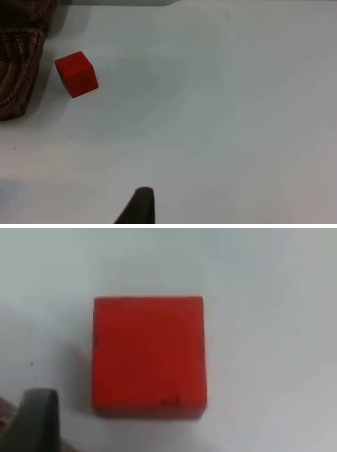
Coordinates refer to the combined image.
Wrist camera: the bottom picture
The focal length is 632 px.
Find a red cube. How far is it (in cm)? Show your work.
Location: (148, 356)
Opposite edges: (148, 296), (148, 418)
Apparent span = 418 − 296 = 122 px
Physical span ≈ 5.7 cm
Depth = focal length × physical span / apparent span = 632 × 5.7 / 122 = 29.5 cm
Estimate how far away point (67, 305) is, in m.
0.34
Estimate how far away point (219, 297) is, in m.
0.33
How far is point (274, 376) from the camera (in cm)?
31.1
